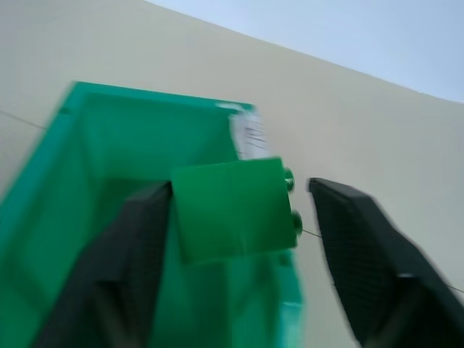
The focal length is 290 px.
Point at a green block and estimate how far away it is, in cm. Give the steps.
Location: (233, 209)
Opposite edges: (178, 216), (288, 201)
Size in pixels = √((288 - 178)² + (216 - 201)²) = 111 px
Real size ≈ 3.6 cm
Depth = focal length × real size / size in pixels = 290 × 3.6 / 111 = 9.4 cm
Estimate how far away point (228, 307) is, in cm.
18.3
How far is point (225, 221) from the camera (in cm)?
9.2
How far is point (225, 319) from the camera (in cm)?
18.0
